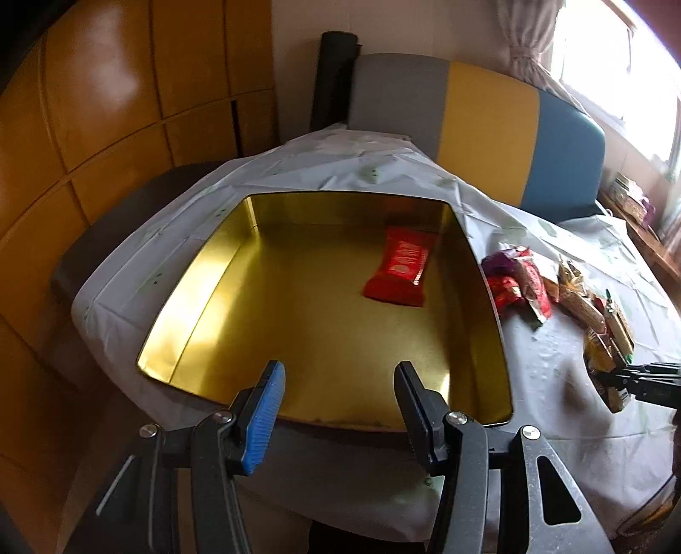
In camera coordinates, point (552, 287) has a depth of 9.9 in.
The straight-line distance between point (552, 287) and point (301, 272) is 12.5 in.
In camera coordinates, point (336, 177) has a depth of 17.9 in.
